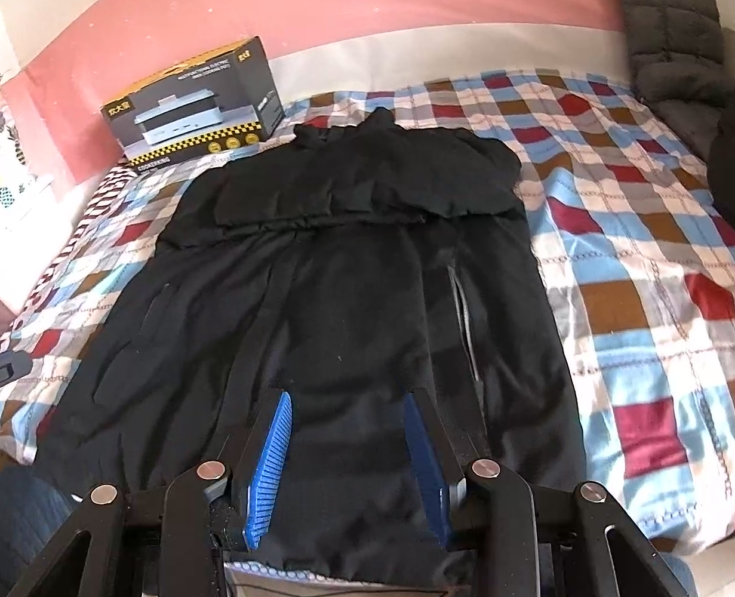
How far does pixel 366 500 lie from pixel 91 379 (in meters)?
0.324

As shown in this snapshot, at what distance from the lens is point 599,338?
0.295m

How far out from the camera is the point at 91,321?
433 mm

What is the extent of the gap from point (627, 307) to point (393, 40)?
0.807 m

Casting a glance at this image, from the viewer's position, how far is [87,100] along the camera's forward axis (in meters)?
0.829

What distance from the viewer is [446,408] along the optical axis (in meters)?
0.248

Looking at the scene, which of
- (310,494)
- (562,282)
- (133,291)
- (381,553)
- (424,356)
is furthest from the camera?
(133,291)

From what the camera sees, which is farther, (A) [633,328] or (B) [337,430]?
(A) [633,328]

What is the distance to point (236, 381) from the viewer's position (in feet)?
0.936

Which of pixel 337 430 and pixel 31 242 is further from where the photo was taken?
pixel 31 242

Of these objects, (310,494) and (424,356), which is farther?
(424,356)

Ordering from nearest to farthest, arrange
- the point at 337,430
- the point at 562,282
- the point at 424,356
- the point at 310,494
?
1. the point at 310,494
2. the point at 337,430
3. the point at 424,356
4. the point at 562,282

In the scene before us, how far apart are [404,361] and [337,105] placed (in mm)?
737

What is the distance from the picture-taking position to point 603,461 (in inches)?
8.31

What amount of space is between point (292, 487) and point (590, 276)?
0.349 metres

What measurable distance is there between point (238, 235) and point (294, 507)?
35.5 cm

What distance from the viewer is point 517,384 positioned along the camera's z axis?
0.844 ft

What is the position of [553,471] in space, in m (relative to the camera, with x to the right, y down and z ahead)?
(0.122, 0.110, 0.198)

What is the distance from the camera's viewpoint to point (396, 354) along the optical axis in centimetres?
28.5

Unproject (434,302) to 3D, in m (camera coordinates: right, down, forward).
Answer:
(0.057, 0.003, 0.314)

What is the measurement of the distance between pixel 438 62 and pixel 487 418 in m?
0.877

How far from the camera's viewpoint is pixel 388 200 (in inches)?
16.43

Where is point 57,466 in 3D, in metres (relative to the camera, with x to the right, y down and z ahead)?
(-0.298, 0.163, 0.235)
